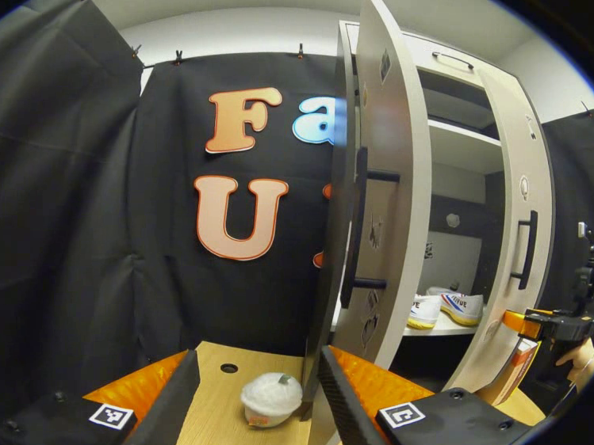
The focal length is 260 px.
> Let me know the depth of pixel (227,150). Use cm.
84.3 centimeters from the camera.
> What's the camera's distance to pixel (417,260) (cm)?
About 16.3 centimeters from the camera.
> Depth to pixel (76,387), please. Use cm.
40.7 centimeters from the camera.
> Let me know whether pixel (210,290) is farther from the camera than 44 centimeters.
Yes
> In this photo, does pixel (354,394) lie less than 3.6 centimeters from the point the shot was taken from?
No
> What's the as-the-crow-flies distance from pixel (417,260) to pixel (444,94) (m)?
About 0.627 meters.
